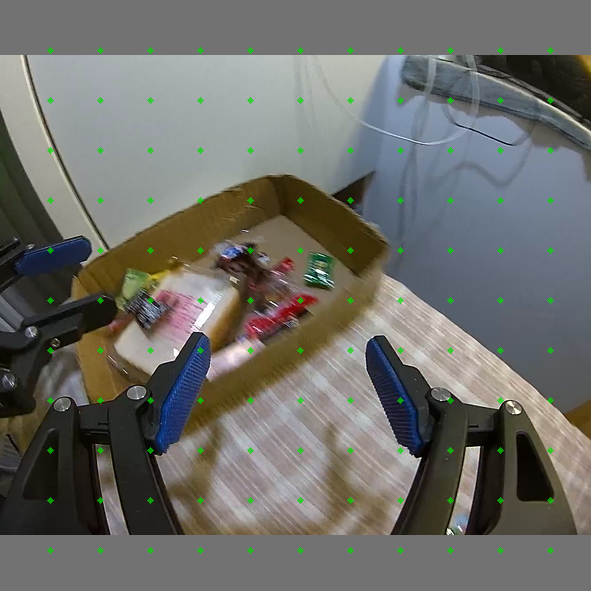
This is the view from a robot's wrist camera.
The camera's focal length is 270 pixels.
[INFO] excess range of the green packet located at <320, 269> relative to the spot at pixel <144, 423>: 7.9 inches
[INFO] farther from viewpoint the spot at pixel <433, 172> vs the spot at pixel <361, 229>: the spot at pixel <433, 172>
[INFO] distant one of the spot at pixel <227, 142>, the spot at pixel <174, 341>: the spot at pixel <227, 142>
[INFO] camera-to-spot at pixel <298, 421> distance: 7.7 inches
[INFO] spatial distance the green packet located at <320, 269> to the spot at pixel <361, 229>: 2.3 inches
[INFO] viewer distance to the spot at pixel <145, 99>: 8.3 inches
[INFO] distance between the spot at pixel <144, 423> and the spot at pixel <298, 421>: 5.9 inches
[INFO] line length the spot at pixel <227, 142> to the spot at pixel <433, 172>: 18.3 inches
